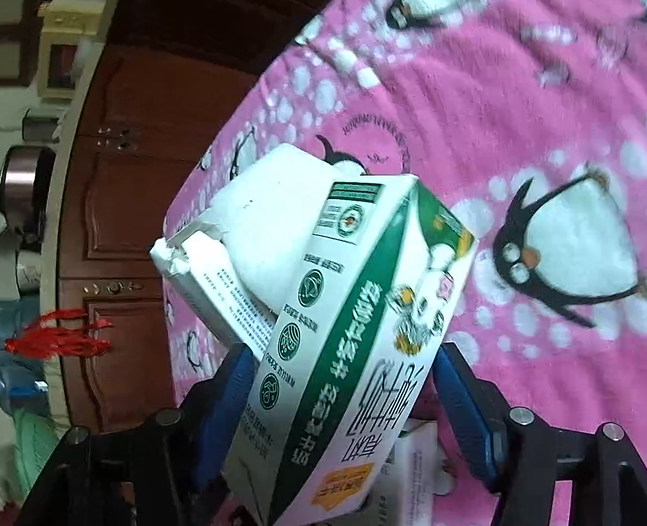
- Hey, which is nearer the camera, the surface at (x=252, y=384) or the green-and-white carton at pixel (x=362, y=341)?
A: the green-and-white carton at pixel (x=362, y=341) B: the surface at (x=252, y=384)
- A: the green-and-white carton at pixel (x=362, y=341)
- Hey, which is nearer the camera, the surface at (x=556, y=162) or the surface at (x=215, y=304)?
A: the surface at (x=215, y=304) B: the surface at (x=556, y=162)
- B: the surface at (x=556, y=162)
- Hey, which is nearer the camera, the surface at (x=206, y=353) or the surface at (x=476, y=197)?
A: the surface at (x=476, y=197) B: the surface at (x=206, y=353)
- A: the surface at (x=476, y=197)
